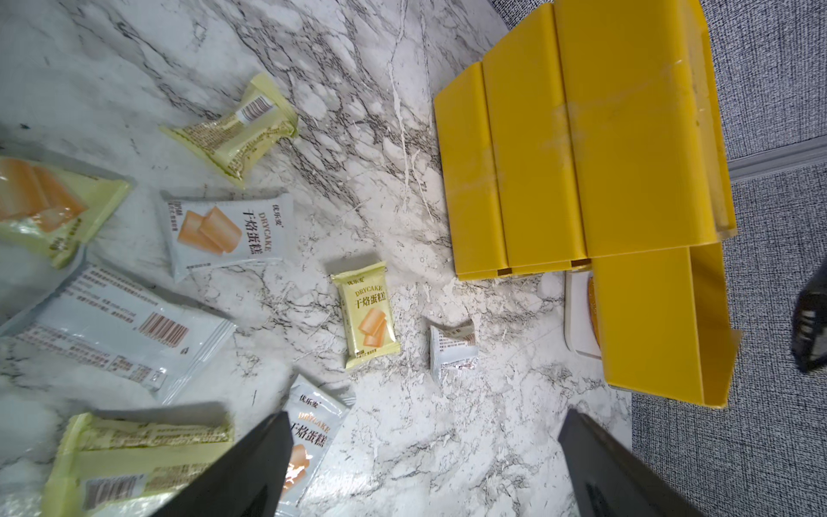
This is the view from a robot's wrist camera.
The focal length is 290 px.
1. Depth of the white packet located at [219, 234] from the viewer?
19.1 centimetres.
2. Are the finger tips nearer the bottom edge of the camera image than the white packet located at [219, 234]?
Yes.
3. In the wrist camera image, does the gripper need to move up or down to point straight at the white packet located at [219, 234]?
Up.
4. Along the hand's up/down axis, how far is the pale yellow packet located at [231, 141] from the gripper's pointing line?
Up 6.9 centimetres.
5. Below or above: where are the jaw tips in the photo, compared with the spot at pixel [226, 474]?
Above.
